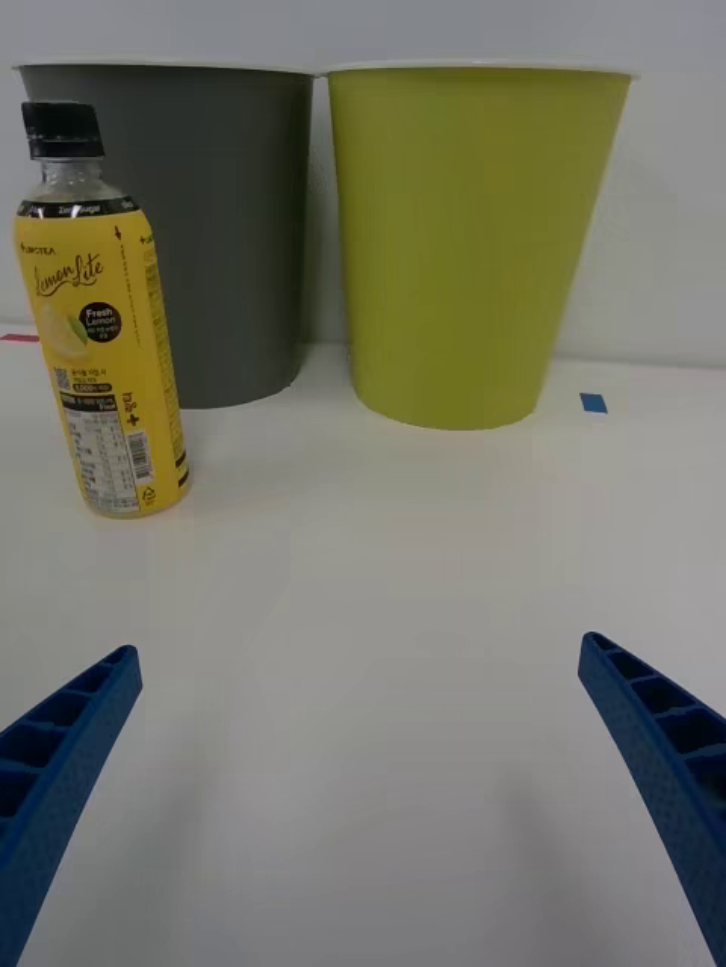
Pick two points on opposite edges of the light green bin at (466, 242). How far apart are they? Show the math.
Real size ≈ 22.7 cm
Edge pixels: (478, 68), (478, 428)
Size in pixels = 428 - 68 = 360 px
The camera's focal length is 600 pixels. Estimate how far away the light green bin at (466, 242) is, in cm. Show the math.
Distance from the camera = focal length × real size / size in pixels = 600 × 22.7 / 360 = 37.8 cm
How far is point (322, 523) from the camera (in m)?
0.347
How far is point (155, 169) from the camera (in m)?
0.365
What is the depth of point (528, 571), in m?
0.316
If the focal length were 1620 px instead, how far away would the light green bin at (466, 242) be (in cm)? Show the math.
Distance from the camera = focal length × real size / size in pixels = 1620 × 22.7 / 360 = 102.2 cm
